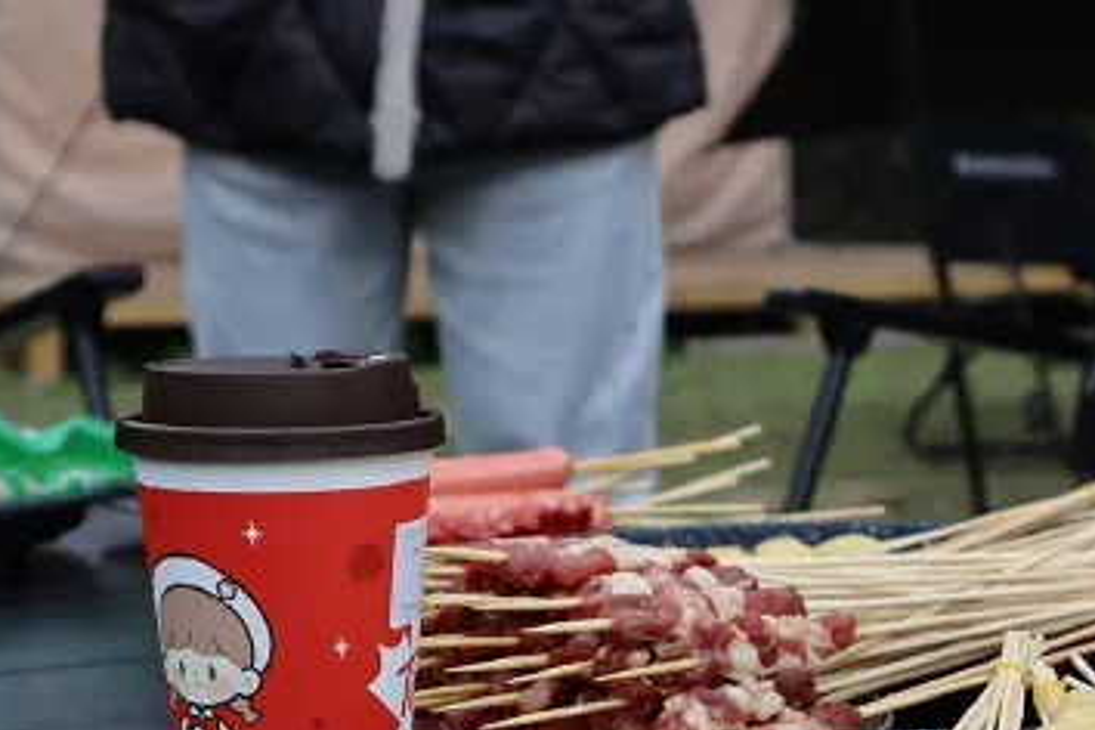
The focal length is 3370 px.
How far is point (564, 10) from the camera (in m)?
1.957
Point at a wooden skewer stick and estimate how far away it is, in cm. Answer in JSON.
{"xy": [1022, 511], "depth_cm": 130.8}
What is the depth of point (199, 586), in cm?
94.6
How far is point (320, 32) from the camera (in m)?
1.945
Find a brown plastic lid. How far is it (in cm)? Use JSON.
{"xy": [279, 409], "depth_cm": 94.2}
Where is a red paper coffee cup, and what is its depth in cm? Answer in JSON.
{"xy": [286, 617], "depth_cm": 94.5}
